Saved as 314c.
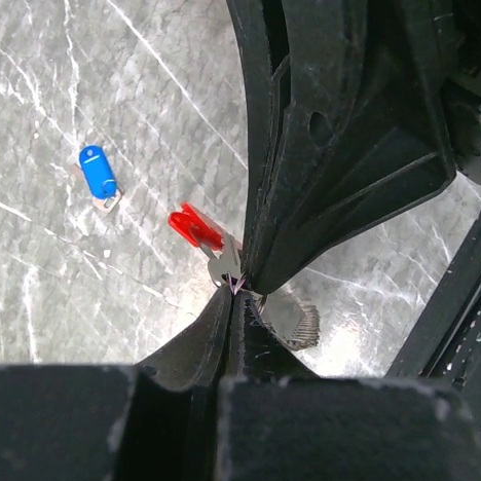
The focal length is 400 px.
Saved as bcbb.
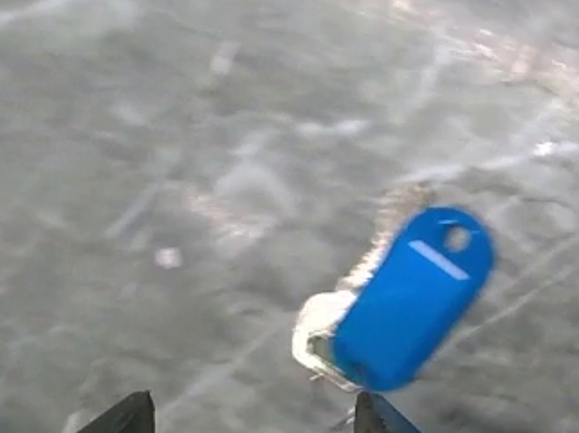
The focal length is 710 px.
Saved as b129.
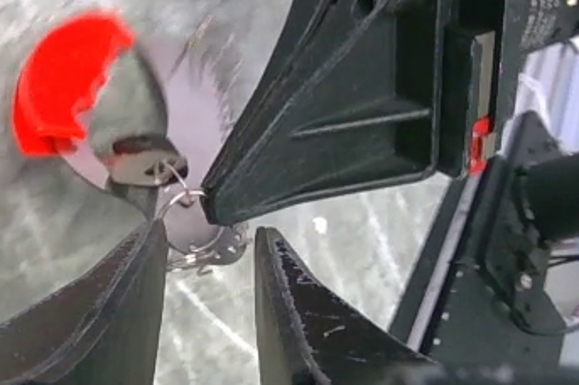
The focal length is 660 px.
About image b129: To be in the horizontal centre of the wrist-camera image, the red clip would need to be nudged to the right.
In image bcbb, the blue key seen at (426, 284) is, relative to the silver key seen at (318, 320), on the right.
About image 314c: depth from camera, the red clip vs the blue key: closer
